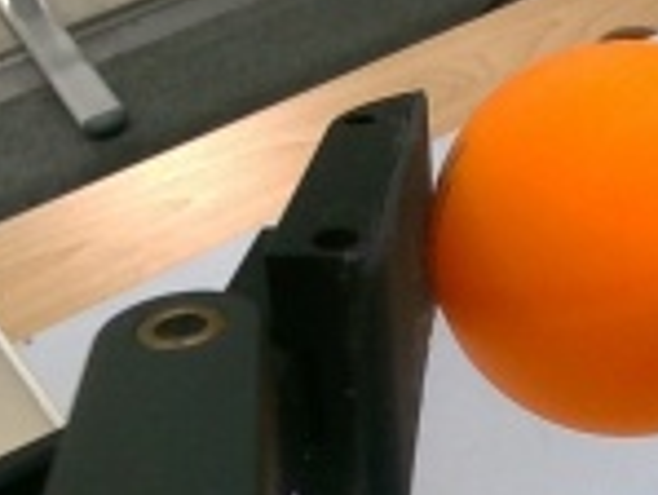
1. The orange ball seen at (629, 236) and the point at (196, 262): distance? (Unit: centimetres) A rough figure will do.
It comes to 36 centimetres.
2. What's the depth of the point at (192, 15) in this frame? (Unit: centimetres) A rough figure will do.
Estimated at 193 centimetres.
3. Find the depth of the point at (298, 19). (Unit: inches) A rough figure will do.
Estimated at 74 inches.
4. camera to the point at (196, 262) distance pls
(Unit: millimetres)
I'd estimate 440 millimetres.
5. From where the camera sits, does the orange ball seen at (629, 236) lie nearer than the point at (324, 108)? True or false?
true
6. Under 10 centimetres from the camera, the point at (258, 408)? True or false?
true
